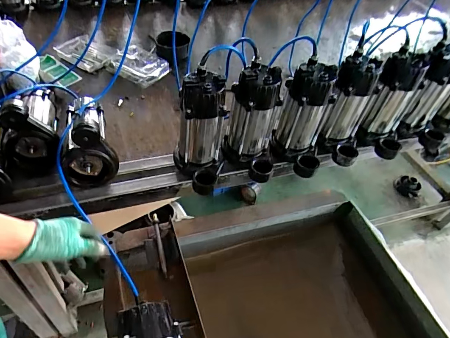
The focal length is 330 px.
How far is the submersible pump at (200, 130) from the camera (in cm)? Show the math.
Opposite edges: (206, 70), (195, 192)
Actual size ≈ 27.0 cm
Size in pixels = √((206 − 195)² + (192 − 70)²) = 122 px
Depth = focal length × actual size ÷ size in pixels = 330 × 27.0 ÷ 122 = 73.0 cm
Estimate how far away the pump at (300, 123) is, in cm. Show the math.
Opposite edges: (316, 57), (292, 169)
Actual size ≈ 27.2 cm
Size in pixels = √((316 − 292)² + (169 − 57)²) = 115 px
Depth = focal length × actual size ÷ size in pixels = 330 × 27.2 ÷ 115 = 78.1 cm
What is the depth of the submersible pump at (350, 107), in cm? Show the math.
Opposite edges: (362, 49), (332, 161)
Actual size ≈ 28.5 cm
Size in pixels = √((362 − 332)² + (161 − 49)²) = 116 px
Depth = focal length × actual size ÷ size in pixels = 330 × 28.5 ÷ 116 = 81.1 cm
